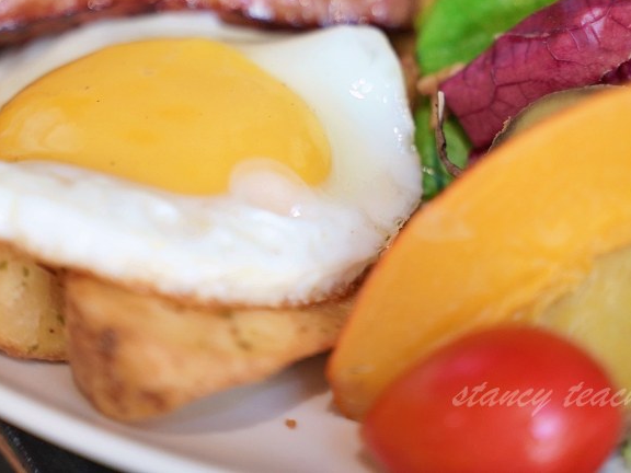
The distance of the spot at <561, 191> from the fried egg at <163, 157> is about 5 cm.
The distance of the egg yolk at <162, 115> from the spot at <310, 171> is about 2 cm.
Between the spot at <265, 13> and the fried egg at <163, 157>, the lens is nearest to the fried egg at <163, 157>.
Ranking the spot at <561, 191> and the spot at <310, 171> by depth, the farther comes out as the spot at <310, 171>.
The egg yolk at <162, 115> appears at a camera distance of 18 cm.
From the viewpoint of this photo, the spot at <262, 135> is 18 cm away.
In the real scene, the spot at <265, 13> and the spot at <262, 135> are separated by 5 cm, point to point.
